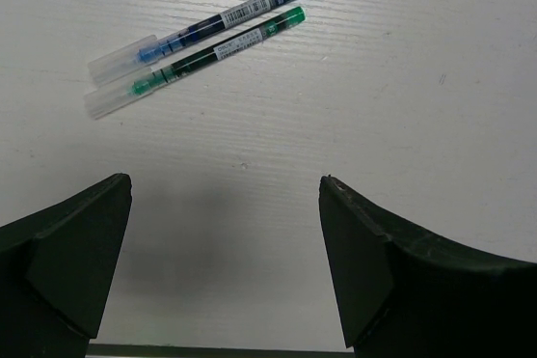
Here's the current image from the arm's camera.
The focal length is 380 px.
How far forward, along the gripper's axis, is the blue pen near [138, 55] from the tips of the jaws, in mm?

102 millimetres.

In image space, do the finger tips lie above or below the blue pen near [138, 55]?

Below.

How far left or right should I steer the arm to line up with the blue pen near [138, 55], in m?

Left: 0.055 metres.

